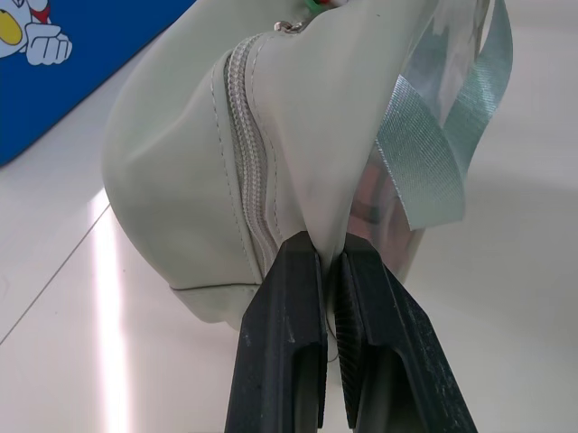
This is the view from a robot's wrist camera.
**Tell me how far into the scene the point at (x=27, y=66) sits, measured from the camera.
a. 28.1 inches
b. 13.1 inches**
b

**From the camera, how far is the point at (x=283, y=70)?
a. 3.4 inches
b. 5.7 inches
c. 2.0 inches**
a

**I'm trying to tell which is farther from the camera, the point at (x=224, y=236) or the point at (x=476, y=75).
a. the point at (x=476, y=75)
b. the point at (x=224, y=236)**
a

**For this image, determine the depth of the point at (x=173, y=214).
a. 19.3 inches
b. 9.1 inches
c. 4.3 inches**
c

**Which of the point at (x=161, y=69) or the point at (x=457, y=95) is the shorter distance from the camera?
a. the point at (x=161, y=69)
b. the point at (x=457, y=95)**
a

